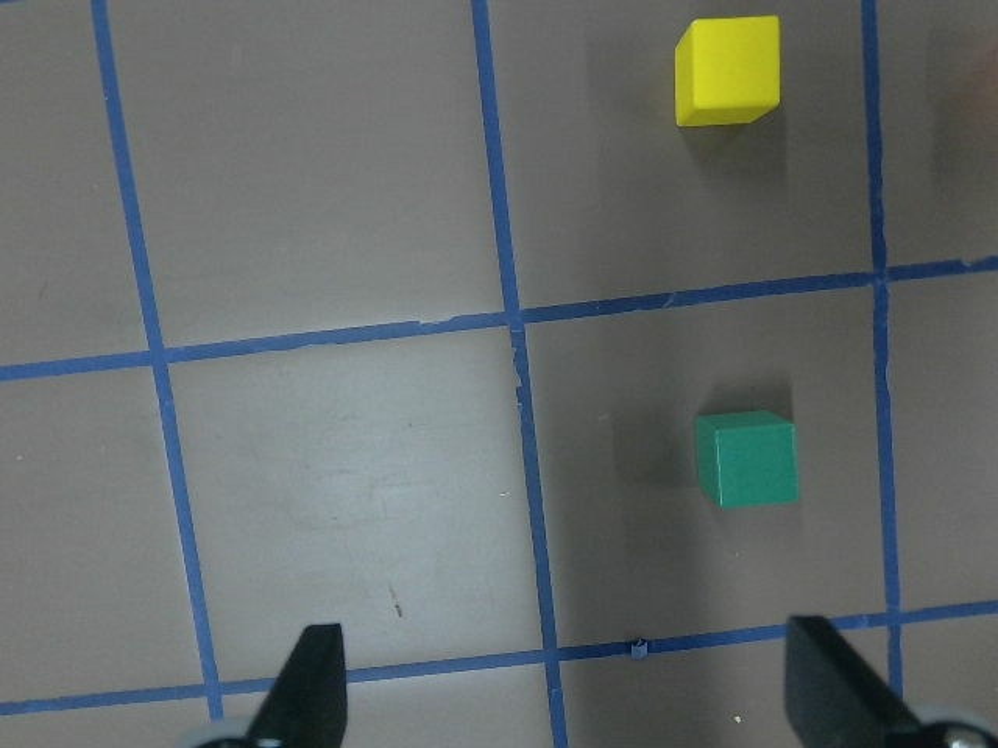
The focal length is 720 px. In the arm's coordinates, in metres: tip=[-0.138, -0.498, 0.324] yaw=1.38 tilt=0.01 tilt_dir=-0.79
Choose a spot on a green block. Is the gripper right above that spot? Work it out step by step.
Green block: pixel (747, 460)
Spot straight below the gripper: (525, 404)
Error right in the image ≈ 0.134 m
Error up in the image ≈ -0.028 m
Image right, in the arm's axes = (cos(yaw), sin(yaw)) = (cos(1.38), sin(1.38)) = (0.190, 0.982)
Image up, in the arm's axes = (-sin(yaw), cos(yaw)) = (-0.982, 0.190)
Move = error right * image right + error up * image up = 0.134 * (0.190, 0.982) + (-0.028) * (-0.982, 0.190) = (0.053, 0.126) m
New position = tip + move = (-0.138, -0.498) + (0.053, 0.126) = (-0.085, -0.372) m
Length of the move = sqrt(0.053^2 + 0.126^2) = 0.137 m
Lined up (within 0.02 m)? 0.137 >= 0.02, so no
